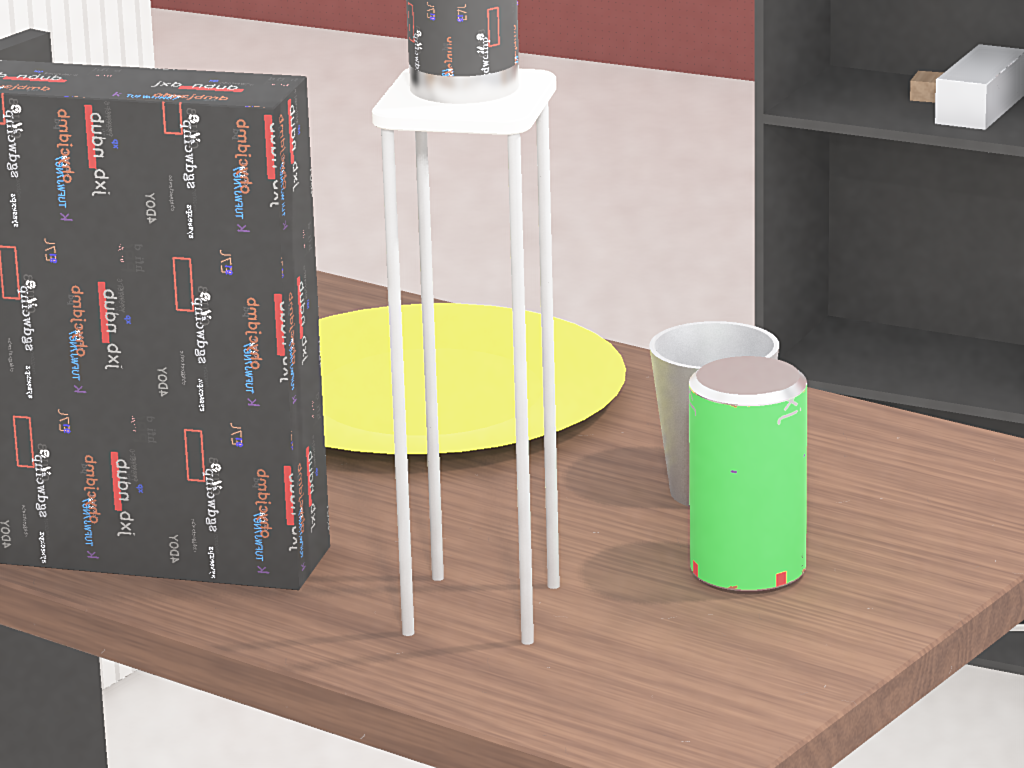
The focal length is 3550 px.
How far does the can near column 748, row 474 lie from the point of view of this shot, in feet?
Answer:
Roughly 6.5 ft.
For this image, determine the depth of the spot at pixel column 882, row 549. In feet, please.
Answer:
The spot at pixel column 882, row 549 sits about 6.8 ft away.
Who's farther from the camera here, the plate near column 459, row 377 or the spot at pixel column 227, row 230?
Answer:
The plate near column 459, row 377 is the more distant one.
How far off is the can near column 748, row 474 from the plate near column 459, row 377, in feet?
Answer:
They're about 1.2 ft apart.
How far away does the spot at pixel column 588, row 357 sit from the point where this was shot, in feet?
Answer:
Depth: 7.6 ft.
